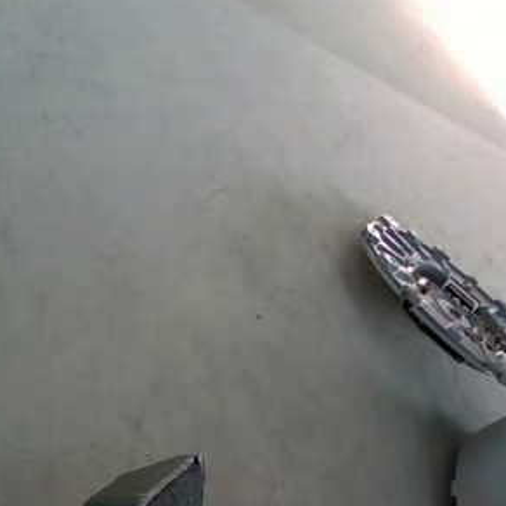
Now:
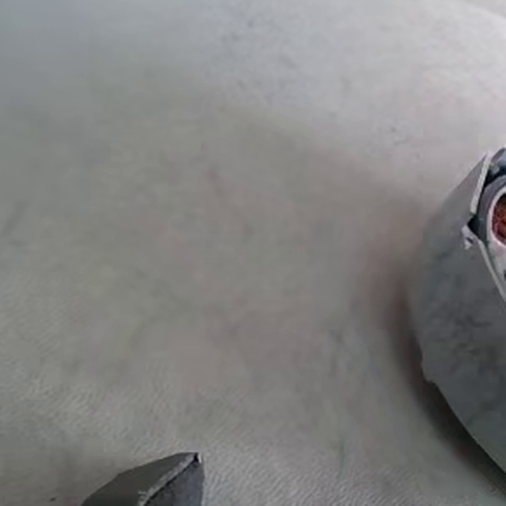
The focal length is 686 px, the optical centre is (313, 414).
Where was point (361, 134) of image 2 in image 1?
[179, 180]
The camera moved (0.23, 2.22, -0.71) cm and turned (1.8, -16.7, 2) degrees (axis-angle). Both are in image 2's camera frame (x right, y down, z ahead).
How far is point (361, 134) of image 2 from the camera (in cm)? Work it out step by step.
Match in image 1: (179, 180)
Lens distortion: small
Without the rotation = (179, 180) rotated by (-1.8, 16.7, -2) degrees = (374, 209)
Shift in y = 209 − 134 = 75 px
Pixels from centre = 209 − 414 = -205 px
Depth = (focal length × move down − pixels from centre × move ahead) ÷ shift = (686 × 2.22 − (-205) × (-0.71)) ÷ 75 = (1522.92 − 145.55) ÷ 75 = 1377.37 ÷ 75 = 18.4 cm
